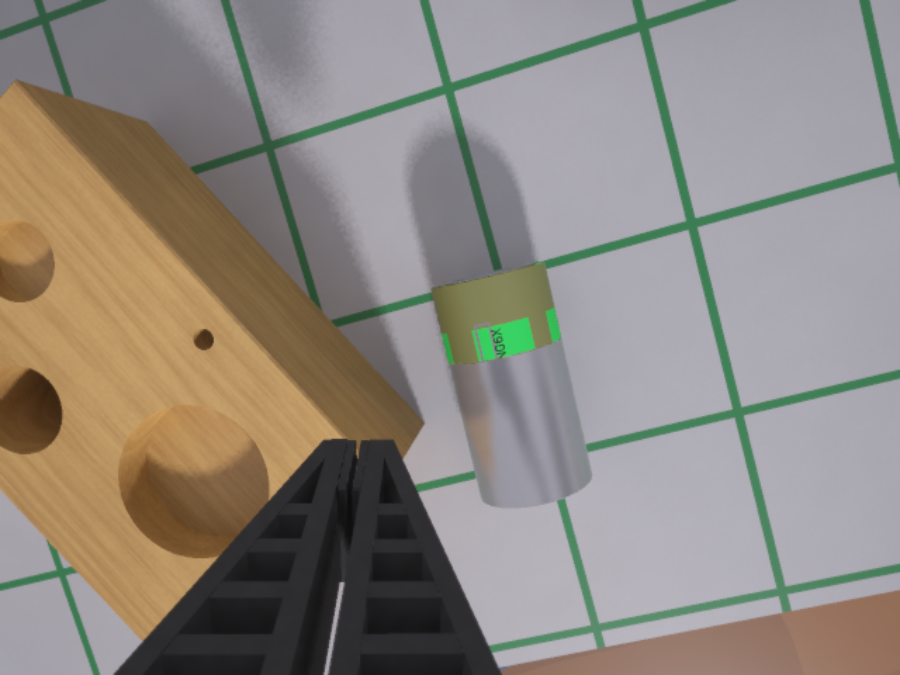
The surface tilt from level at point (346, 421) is 90°.
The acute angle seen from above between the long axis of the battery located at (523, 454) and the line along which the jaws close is 75°.
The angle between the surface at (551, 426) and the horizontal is 32°.
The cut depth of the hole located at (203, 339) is 7 mm.
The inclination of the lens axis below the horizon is 80°.
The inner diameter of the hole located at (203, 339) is 4 mm.
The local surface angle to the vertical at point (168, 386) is 90°.
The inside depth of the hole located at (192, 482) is 11 mm.
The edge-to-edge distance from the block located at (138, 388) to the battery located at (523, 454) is 11 mm.
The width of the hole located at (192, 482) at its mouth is 31 mm.
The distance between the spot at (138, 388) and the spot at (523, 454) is 78 mm.
